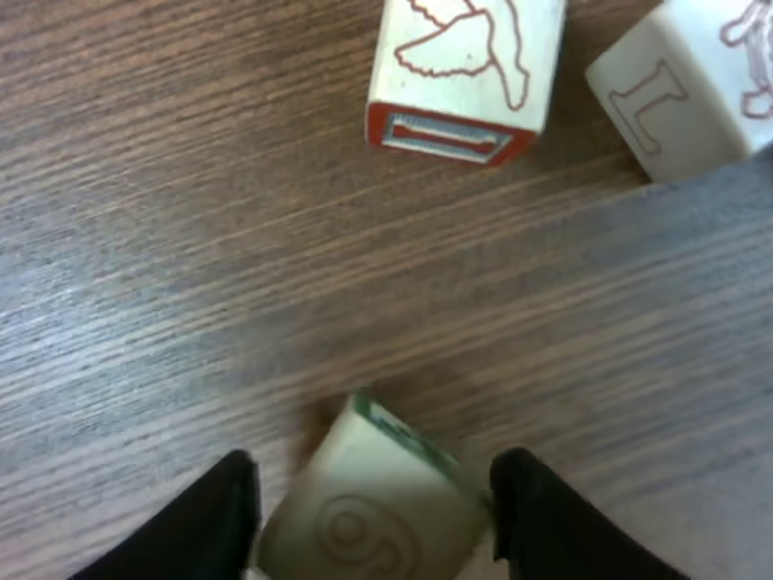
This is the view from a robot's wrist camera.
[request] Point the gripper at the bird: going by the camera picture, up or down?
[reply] To point right at the bird, the image-frame shift for the gripper is up.
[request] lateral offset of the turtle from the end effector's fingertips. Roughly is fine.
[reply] With respect to the gripper tips, the lateral displacement of the turtle is 6 cm right.
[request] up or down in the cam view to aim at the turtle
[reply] In image space, the end effector points at the turtle after moving up.
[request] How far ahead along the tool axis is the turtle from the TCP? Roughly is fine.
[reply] Ignoring sideways offset, the turtle is ahead of the fingertips along the gripper's pointing direction by 2 cm.
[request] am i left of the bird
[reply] Yes
